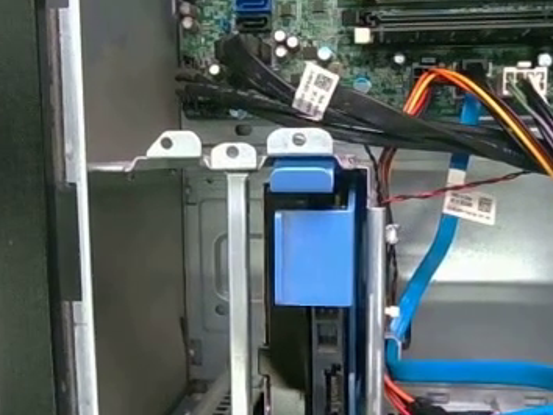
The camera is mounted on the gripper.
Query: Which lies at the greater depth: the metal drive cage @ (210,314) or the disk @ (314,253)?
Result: the metal drive cage
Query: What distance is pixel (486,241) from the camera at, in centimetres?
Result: 31.3cm
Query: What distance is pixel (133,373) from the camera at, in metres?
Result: 0.241m
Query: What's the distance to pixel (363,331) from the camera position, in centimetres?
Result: 17.7cm
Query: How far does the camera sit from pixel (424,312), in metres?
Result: 0.321m
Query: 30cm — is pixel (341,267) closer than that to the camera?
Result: yes
